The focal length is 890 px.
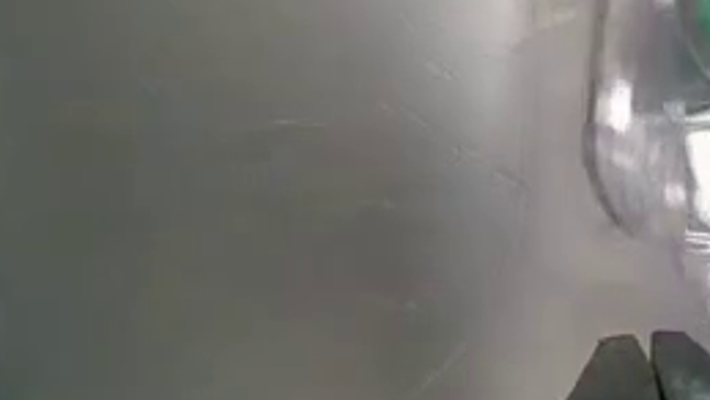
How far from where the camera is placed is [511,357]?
218 mm

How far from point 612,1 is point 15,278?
0.157 m

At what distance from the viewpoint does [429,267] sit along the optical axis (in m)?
0.219

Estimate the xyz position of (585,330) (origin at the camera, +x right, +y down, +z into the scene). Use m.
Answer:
(0.058, 0.033, 0.216)

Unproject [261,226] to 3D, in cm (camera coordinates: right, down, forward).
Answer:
(-2.1, 0.6, 22.2)

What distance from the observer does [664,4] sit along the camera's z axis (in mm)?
212

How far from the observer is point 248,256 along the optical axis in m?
0.222

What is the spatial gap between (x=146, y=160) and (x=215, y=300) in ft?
0.120

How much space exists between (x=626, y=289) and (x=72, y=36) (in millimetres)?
145

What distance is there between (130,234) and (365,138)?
60 mm

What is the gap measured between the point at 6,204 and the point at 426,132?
0.099 meters

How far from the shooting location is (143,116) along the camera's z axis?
8.80 inches

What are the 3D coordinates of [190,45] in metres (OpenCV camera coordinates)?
(-0.037, -0.036, 0.222)

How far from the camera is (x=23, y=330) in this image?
0.227 m

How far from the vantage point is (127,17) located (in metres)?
0.223

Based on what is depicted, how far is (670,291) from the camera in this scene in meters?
0.214

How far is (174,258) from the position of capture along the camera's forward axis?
0.224 metres
